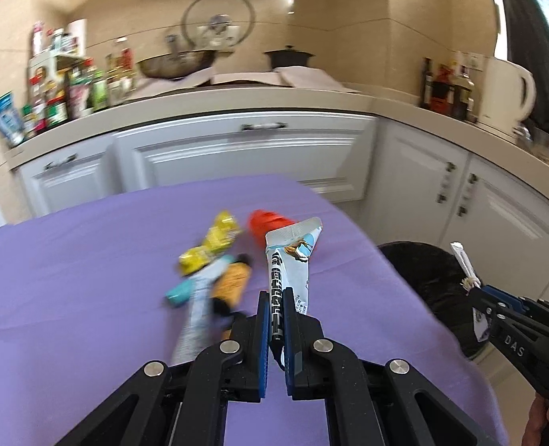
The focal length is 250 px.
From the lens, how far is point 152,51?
2.683ft

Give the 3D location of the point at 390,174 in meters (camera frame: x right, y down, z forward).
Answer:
(0.384, -0.165, 0.739)

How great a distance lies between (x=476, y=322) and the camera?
0.146 m

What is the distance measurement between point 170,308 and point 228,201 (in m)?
0.212

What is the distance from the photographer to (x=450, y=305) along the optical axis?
0.359 metres

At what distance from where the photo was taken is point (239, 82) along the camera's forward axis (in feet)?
2.042

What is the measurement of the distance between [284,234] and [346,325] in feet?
0.363

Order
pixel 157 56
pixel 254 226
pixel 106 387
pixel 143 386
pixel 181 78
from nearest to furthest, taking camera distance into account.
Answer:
pixel 143 386
pixel 106 387
pixel 254 226
pixel 157 56
pixel 181 78

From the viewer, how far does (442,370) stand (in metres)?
0.144

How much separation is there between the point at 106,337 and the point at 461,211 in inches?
28.20

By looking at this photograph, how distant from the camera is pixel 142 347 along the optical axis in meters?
0.167

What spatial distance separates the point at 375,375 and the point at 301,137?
2.197 ft

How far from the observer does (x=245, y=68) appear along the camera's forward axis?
1.011 metres

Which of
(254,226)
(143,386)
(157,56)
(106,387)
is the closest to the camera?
(143,386)

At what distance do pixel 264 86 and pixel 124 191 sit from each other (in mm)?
479

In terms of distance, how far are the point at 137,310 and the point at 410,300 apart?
275 mm

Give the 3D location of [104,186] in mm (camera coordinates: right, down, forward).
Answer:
(-481, -111, 571)

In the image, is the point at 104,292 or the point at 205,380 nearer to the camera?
the point at 205,380

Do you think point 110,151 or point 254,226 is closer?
point 254,226

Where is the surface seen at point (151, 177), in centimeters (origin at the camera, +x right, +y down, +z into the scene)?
(-32.2, -12.4, 57.9)

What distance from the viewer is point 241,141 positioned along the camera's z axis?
61.6 centimetres

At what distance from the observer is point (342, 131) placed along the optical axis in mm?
693

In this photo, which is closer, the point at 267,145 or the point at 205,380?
the point at 205,380
